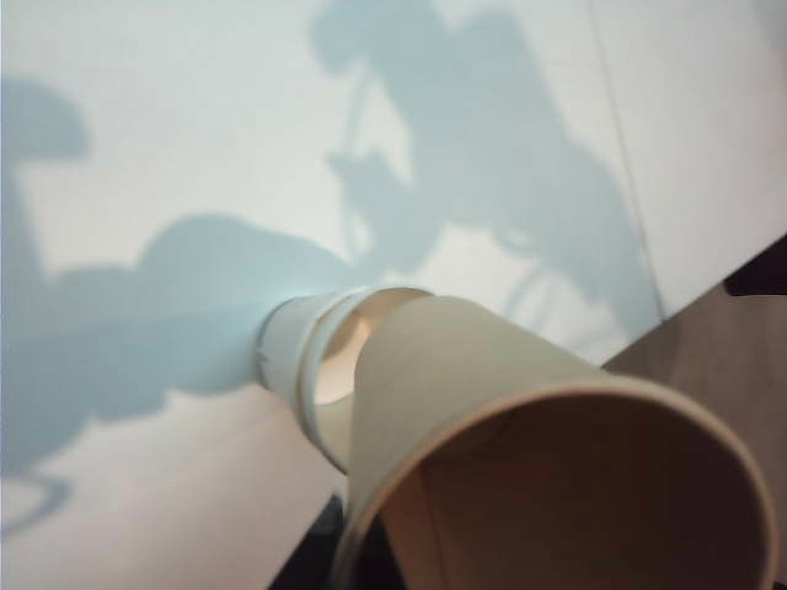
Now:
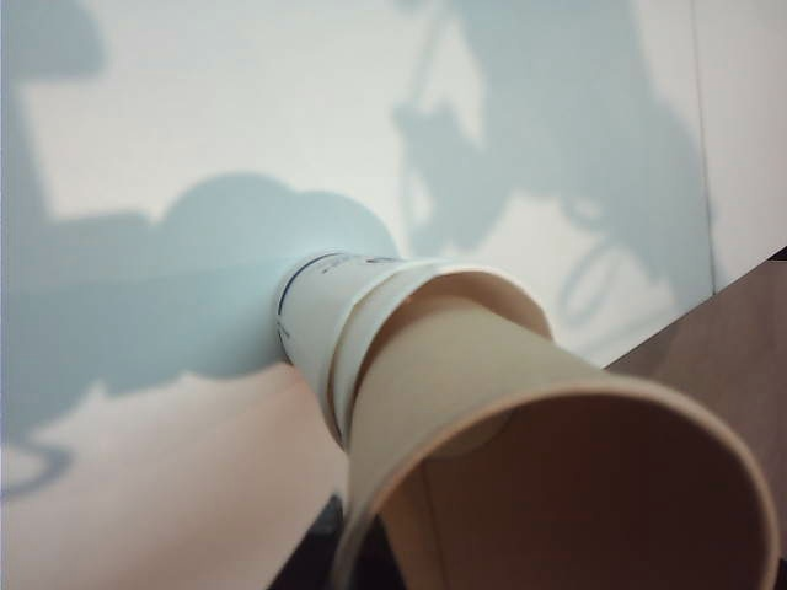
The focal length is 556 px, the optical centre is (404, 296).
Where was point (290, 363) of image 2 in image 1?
[270, 389]
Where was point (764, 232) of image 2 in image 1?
[703, 259]
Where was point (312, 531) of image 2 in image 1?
on the gripper
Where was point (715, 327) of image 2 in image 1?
[707, 364]
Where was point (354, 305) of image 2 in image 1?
[310, 320]
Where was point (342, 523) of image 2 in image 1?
on the gripper
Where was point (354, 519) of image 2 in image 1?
on the gripper
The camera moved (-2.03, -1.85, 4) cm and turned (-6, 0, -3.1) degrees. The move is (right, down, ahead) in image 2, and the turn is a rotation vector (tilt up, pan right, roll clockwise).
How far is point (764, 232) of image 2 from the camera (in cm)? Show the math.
Same point in image 1: (703, 259)
Lens distortion: small
Without the rotation = (703, 259) rotated by (6, 0, 3.1) degrees = (709, 216)
Disparity in x = 709 - 764 = -55 px
Pixels from centre = 709 - 404 = 305 px
Depth = (focal length * move right - pixels from centre * move ahead) / disparity = (556 * (-2.03) - 305 * 4) / (-55) = (-1128.68 - 1220) / (-55) = -2348.68 / (-55) = 42.7 cm
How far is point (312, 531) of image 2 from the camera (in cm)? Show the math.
Same point in image 1: it moves with the camera, so can't triangulate
Depth by eye: about 8.5 cm
